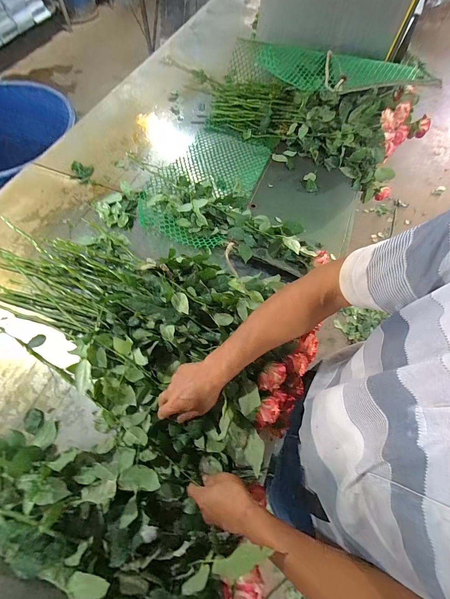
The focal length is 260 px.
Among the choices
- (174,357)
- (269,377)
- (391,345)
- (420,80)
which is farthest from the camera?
(420,80)

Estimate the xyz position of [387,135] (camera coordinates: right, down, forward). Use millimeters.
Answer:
(519, -523, 829)

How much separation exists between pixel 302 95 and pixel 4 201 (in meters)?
0.98

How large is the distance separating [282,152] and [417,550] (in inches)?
40.12

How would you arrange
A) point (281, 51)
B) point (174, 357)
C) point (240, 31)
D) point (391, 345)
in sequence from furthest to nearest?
point (240, 31)
point (281, 51)
point (174, 357)
point (391, 345)

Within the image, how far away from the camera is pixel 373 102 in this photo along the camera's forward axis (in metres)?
0.80

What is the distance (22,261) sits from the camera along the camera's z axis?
0.64 metres

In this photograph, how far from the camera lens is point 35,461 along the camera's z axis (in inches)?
18.71

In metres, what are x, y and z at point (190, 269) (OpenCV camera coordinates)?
(-0.080, -0.070, 0.612)

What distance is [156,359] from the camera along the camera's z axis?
522 mm

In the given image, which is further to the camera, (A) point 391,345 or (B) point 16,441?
(B) point 16,441

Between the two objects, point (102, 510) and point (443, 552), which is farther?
point (102, 510)

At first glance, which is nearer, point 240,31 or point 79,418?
point 79,418

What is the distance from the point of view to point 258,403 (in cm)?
43.7

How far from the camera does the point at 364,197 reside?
3.057 ft

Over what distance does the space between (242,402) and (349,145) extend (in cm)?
88.9

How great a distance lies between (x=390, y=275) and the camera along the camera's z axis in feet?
0.94

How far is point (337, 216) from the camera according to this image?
2.700 ft

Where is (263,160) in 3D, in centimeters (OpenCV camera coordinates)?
(13.6, -48.4, 90.9)

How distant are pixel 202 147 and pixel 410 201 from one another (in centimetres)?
152.5

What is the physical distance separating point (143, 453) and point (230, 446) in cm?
16.6

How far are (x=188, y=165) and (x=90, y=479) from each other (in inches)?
34.97

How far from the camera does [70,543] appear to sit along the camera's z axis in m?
0.39
